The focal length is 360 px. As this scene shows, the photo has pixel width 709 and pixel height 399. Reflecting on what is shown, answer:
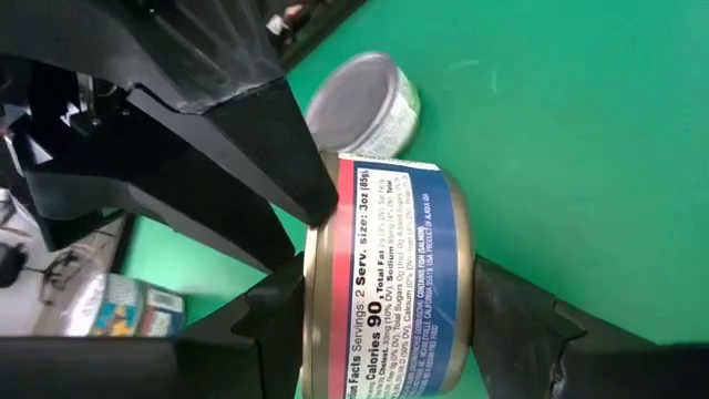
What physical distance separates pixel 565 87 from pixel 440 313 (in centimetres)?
15.6

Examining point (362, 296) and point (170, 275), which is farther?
point (170, 275)

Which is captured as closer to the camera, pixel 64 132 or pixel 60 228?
pixel 64 132

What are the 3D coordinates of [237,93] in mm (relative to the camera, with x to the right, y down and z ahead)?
(-29, -26, 86)

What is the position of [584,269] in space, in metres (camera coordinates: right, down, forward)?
(0.095, 0.028, 0.148)

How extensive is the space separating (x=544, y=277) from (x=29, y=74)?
0.658 ft

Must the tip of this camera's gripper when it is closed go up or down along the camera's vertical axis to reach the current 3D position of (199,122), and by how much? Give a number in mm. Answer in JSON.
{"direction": "up", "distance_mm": 38}

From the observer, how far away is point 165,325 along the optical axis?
0.319m

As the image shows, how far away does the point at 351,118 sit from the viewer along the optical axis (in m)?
0.244

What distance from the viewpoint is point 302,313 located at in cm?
8.5

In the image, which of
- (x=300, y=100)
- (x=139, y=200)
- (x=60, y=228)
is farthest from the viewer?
(x=300, y=100)

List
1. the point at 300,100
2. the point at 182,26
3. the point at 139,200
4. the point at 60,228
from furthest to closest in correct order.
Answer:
the point at 300,100 → the point at 60,228 → the point at 139,200 → the point at 182,26

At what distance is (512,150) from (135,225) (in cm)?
56.7

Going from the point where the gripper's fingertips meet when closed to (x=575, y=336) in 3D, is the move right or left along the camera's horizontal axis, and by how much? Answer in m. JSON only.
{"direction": "right", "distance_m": 0.025}

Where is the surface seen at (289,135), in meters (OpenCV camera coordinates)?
(-0.018, -0.017, 0.093)

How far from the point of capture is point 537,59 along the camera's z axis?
0.206 metres

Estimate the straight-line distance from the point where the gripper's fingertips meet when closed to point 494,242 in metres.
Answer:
0.090

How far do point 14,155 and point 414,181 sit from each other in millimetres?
129

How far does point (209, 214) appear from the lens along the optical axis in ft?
0.373

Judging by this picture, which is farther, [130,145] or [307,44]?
[307,44]

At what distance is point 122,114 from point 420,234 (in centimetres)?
11.1

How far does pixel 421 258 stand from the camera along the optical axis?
95 mm

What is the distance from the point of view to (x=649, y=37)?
17.0 cm

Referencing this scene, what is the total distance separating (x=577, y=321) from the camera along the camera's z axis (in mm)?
63

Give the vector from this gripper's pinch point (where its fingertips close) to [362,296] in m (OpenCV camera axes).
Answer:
(-0.009, 0.005, -0.018)

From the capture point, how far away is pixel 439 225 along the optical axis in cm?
9.9

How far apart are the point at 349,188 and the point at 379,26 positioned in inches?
11.14
